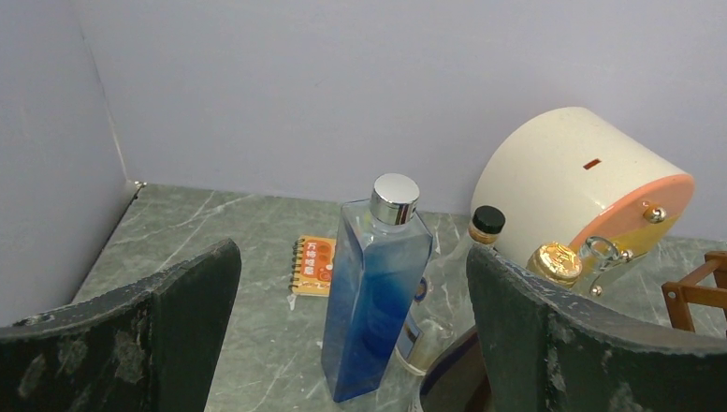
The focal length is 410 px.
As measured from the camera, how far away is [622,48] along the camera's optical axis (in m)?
0.54

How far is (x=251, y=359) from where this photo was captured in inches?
19.68

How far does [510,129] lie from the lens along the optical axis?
629 mm

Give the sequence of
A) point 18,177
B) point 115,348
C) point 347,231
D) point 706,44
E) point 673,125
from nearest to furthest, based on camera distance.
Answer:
1. point 115,348
2. point 347,231
3. point 18,177
4. point 706,44
5. point 673,125

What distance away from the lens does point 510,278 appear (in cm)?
10.8

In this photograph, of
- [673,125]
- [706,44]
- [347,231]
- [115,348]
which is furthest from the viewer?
[673,125]

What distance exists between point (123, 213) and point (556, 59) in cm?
72.7

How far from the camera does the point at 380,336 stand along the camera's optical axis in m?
0.39

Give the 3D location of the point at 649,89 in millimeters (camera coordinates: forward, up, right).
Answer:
(581, 172, 422)

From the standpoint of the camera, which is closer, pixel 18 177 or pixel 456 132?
pixel 18 177

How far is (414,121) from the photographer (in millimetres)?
620

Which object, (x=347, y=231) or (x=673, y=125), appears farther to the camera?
(x=673, y=125)

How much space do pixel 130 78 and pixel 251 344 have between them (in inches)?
16.27

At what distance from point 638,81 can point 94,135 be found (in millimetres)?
797

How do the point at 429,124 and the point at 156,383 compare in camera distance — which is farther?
the point at 429,124

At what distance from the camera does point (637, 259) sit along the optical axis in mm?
589

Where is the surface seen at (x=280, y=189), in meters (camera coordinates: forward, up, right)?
(0.710, 0.029, -0.145)

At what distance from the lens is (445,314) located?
58.3cm

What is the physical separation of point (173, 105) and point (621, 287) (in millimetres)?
773

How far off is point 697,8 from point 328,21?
18.72 inches

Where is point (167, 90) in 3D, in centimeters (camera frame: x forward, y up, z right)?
(59.1, 17.0, -28.7)

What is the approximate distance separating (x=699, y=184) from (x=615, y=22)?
379 mm

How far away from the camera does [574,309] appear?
0.284ft
